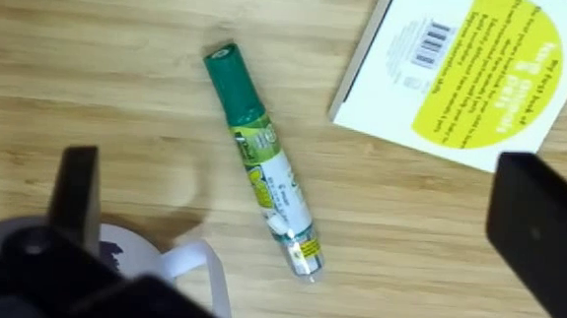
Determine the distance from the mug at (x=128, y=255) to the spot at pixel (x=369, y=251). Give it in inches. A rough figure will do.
approx. 5 in

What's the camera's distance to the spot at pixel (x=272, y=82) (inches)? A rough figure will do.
approx. 14 in

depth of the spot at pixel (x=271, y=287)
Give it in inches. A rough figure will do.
approx. 17 in

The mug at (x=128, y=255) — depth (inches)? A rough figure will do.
approx. 14 in

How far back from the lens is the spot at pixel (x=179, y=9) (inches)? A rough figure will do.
approx. 13 in

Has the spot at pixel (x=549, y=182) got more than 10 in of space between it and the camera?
nope

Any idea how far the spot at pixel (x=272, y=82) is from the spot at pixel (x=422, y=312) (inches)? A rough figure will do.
approx. 7 in

